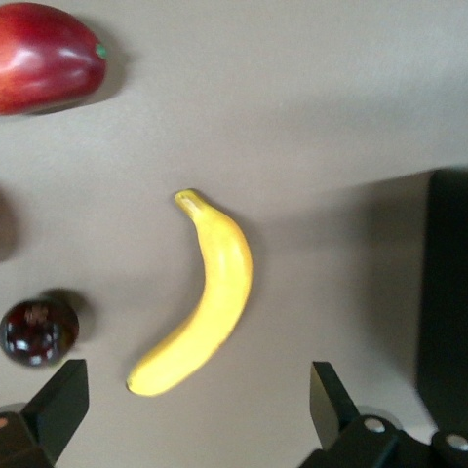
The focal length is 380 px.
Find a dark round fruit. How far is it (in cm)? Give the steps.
Position in the image: (36, 331)
Opposite edges: (38, 299), (38, 367)
Size in pixels = 367 - 299 = 68 px
Physical size ~ 5.4 cm
Depth = focal length * physical size / size in pixels = 380 * 5.4 / 68 = 30.2 cm
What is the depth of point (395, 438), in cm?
9.9
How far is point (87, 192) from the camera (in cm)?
31.5
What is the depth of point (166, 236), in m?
0.326
